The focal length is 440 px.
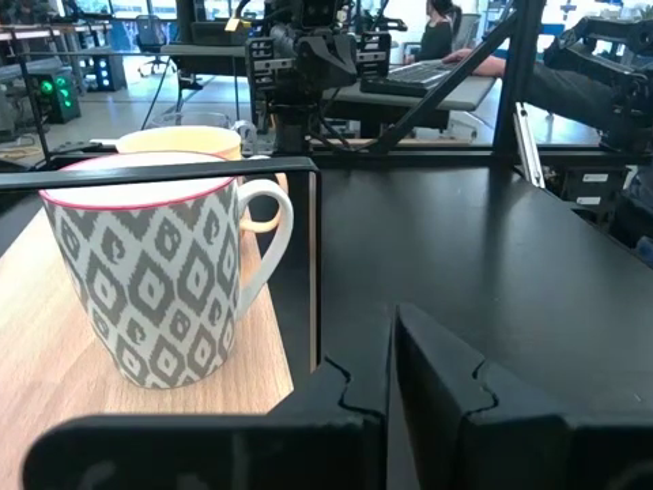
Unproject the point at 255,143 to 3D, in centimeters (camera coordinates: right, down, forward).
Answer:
(-11.6, -16.6, 73.4)

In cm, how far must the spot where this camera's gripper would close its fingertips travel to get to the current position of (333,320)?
25.0

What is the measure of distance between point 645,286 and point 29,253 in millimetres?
541

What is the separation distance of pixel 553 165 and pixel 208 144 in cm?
65.9

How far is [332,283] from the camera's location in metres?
0.405

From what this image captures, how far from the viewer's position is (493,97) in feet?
3.304

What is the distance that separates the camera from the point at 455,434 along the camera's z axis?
62mm

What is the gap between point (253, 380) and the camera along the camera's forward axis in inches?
9.44

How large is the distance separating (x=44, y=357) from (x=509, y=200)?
0.541 m

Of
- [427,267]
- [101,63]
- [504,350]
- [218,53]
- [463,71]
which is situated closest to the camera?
[504,350]

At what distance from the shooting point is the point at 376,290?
395mm

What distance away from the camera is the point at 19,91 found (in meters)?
4.080

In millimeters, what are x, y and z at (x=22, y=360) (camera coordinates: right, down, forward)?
(-171, 65, 255)

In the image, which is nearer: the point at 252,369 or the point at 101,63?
the point at 252,369

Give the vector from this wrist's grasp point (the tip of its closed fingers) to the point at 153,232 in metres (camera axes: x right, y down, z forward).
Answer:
(-0.087, -0.025, 0.076)

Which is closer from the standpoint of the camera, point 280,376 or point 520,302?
point 280,376

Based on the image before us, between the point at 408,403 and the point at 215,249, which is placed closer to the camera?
the point at 408,403

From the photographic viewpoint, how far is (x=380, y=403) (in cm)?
6.0

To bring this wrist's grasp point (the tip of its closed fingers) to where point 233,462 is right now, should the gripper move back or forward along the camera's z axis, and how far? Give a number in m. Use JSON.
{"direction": "back", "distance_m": 0.073}

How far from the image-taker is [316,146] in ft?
2.504

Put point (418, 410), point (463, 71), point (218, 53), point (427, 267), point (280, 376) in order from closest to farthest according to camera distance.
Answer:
point (418, 410) → point (280, 376) → point (427, 267) → point (463, 71) → point (218, 53)

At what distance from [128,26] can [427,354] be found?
5808mm

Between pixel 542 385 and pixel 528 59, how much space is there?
57.8 centimetres

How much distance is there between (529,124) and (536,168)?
0.083 meters

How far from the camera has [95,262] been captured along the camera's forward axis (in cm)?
18.9

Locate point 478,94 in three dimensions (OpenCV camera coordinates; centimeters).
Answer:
(33.3, -32.9, 94.8)

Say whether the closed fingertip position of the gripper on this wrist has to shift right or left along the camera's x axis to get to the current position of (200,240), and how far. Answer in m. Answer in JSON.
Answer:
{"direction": "left", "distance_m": 0.072}
